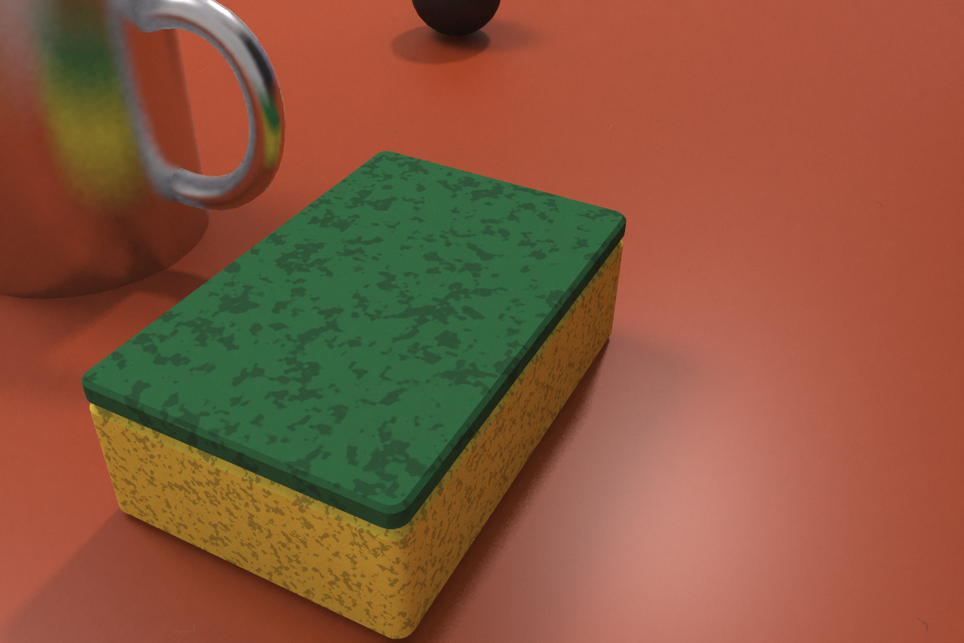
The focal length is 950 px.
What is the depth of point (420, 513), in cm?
17.0
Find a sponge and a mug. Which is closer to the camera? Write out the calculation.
Sponge: pixel (362, 382), depth ≈ 18.6 cm
Mug: pixel (116, 140), depth ≈ 25.4 cm
Compare the depths: 18.6 < 25.4
Closer: sponge
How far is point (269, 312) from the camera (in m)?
0.204
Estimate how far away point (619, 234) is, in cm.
23.7
